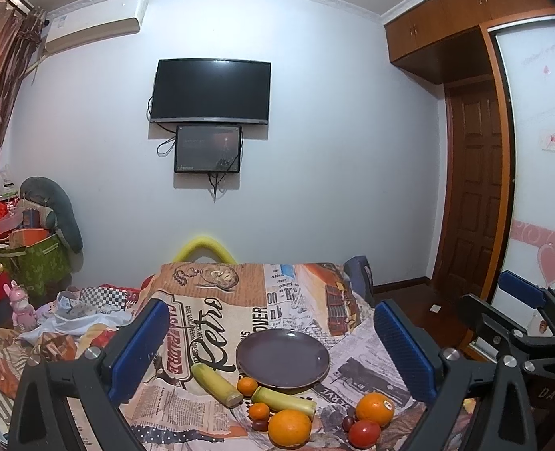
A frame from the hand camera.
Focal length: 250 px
Please compare the tablecloth located at (208,324) and pixel (322,183) and say which is nearer to the camera.
tablecloth located at (208,324)

Please compare pixel (246,307) and the television located at (211,91) and say which is nearer to the camera.
pixel (246,307)

Please compare pixel (443,303) and pixel (90,355) and say which is nearer to the camera.
pixel (90,355)

Please compare pixel (102,299) and pixel (212,73) and say which is nearer to the camera.
pixel (102,299)

Depth reading at pixel (72,196), in metres? Just the number.
1.200

